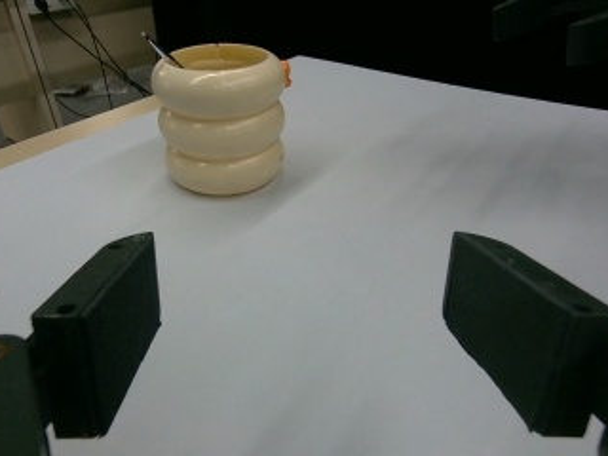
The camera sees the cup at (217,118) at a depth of 29.2 cm.
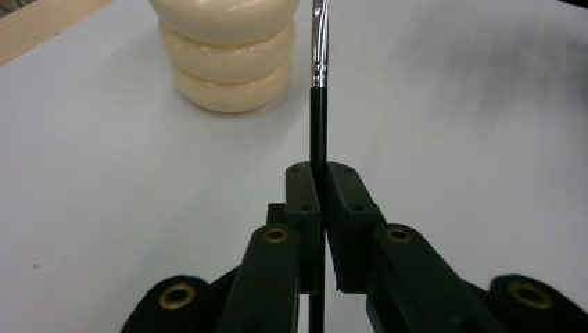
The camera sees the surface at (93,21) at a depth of 30.5 cm.
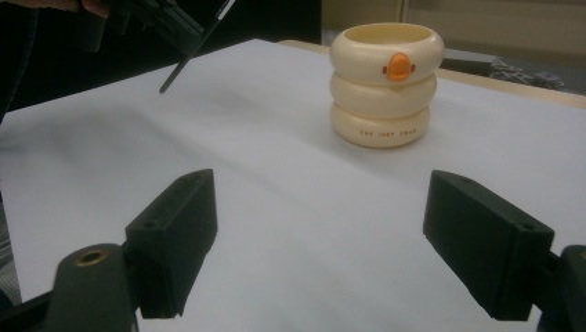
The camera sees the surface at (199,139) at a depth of 34.6 cm.
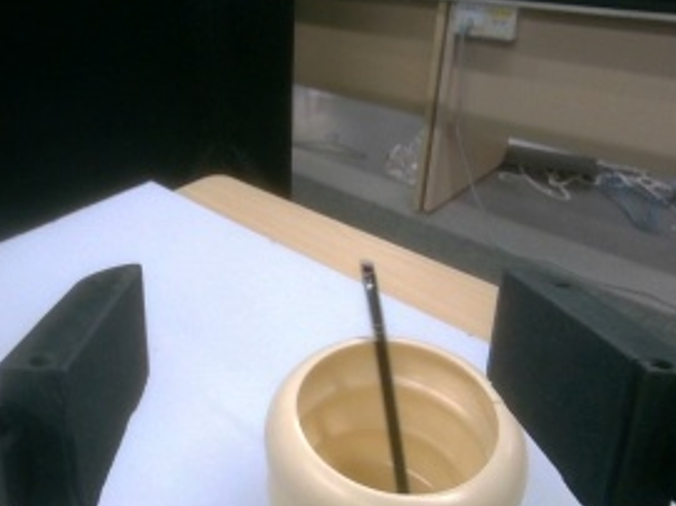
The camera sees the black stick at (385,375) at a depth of 25.6 cm.
